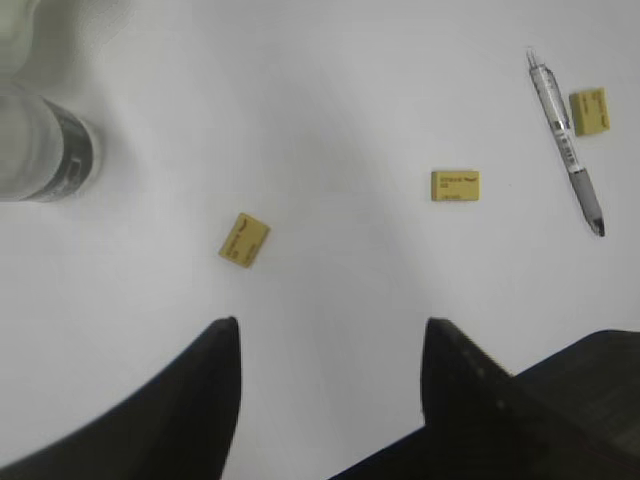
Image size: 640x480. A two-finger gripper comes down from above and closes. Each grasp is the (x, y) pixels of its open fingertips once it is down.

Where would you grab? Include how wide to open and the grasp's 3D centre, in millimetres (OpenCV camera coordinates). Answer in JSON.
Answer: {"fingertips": [[215, 225], [274, 254]], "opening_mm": 45, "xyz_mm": [-51, 12, 336]}

